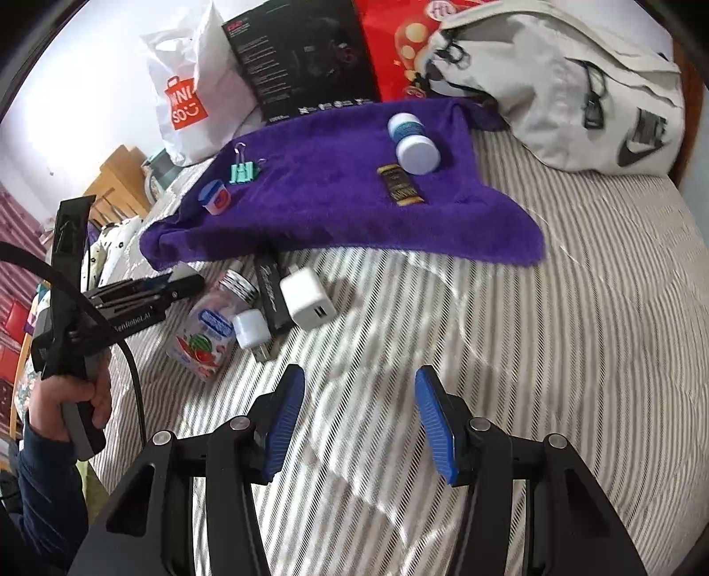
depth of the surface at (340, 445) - 138 millimeters
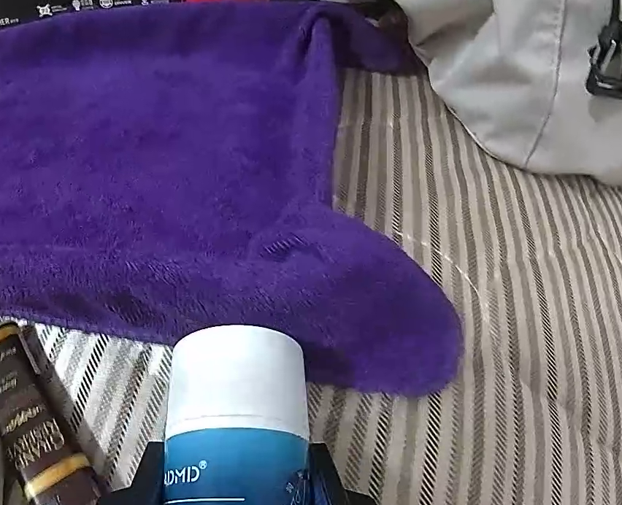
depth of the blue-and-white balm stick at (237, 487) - 81 millimeters
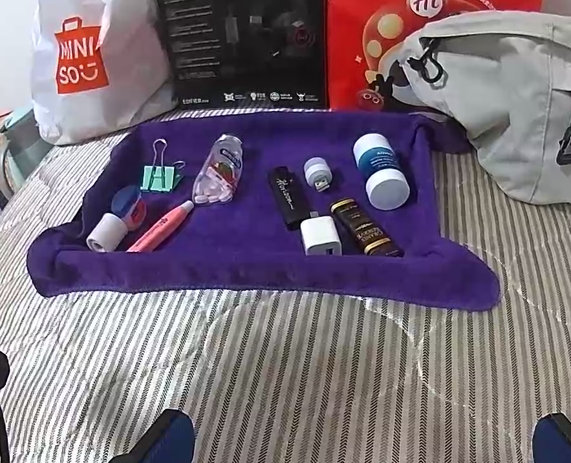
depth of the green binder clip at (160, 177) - 402 millimeters
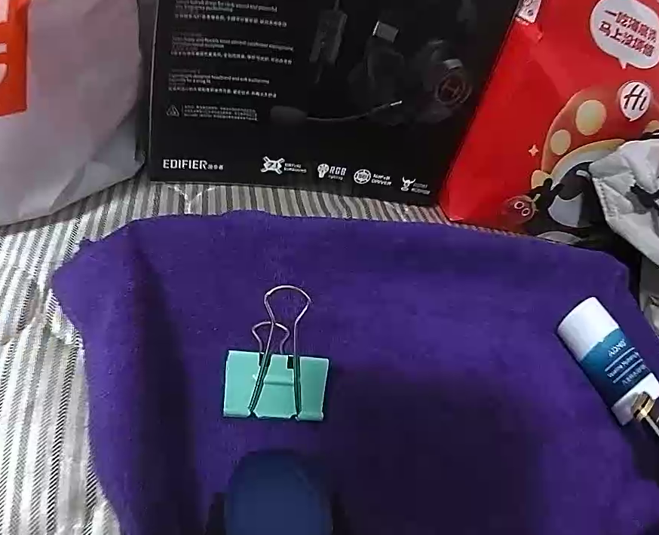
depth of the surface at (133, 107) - 257 millimeters
